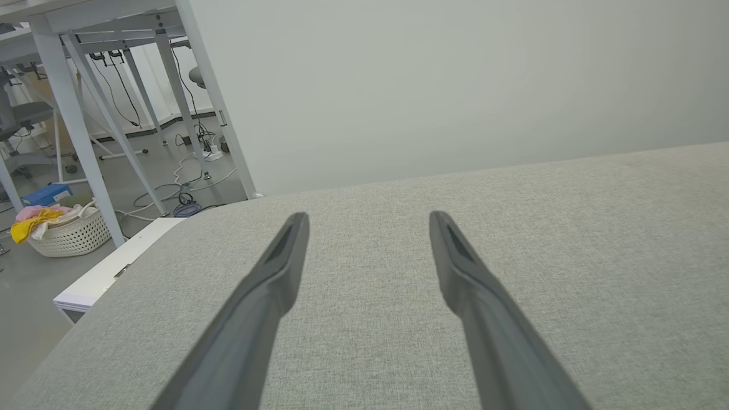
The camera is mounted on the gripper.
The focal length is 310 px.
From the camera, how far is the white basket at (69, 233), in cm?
It's about 104.1 cm away.

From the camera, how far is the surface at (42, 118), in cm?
It's about 187.1 cm away.

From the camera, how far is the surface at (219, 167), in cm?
It's about 175.4 cm away.

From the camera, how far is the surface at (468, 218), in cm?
It's about 34.3 cm away.

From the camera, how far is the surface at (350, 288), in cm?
It's about 28.1 cm away.

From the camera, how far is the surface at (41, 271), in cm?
It's about 108.4 cm away.

